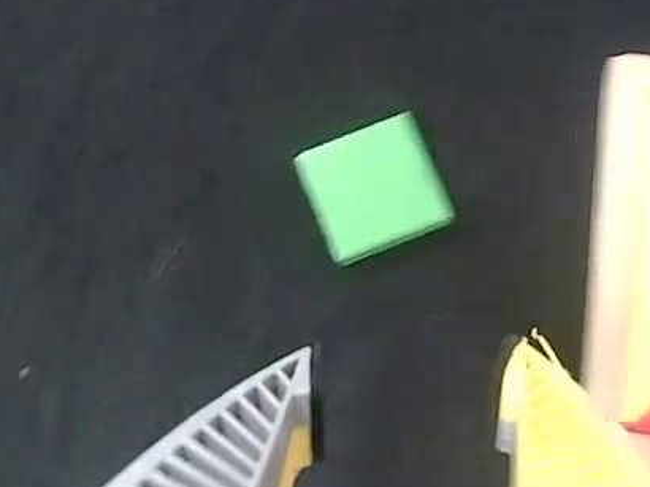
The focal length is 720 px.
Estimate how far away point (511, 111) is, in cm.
21.9
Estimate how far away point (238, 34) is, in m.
0.228
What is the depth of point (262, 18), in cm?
22.9
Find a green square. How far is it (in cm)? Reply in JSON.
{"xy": [371, 183], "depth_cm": 20.8}
